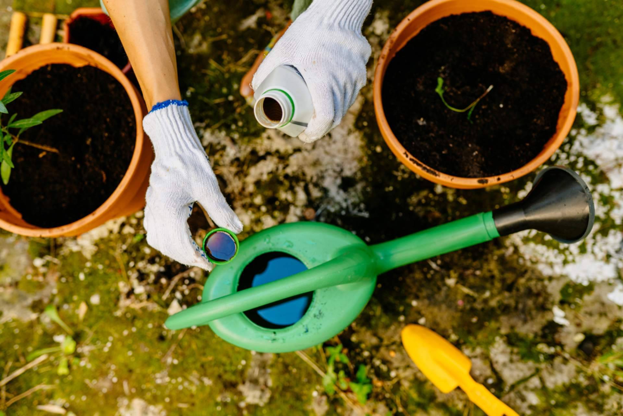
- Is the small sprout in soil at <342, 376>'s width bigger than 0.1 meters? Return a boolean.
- False
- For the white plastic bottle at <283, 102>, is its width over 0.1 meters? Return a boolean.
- False
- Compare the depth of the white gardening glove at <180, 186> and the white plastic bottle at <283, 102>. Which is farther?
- The white gardening glove, it's more distant.
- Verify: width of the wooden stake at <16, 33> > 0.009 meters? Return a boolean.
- True
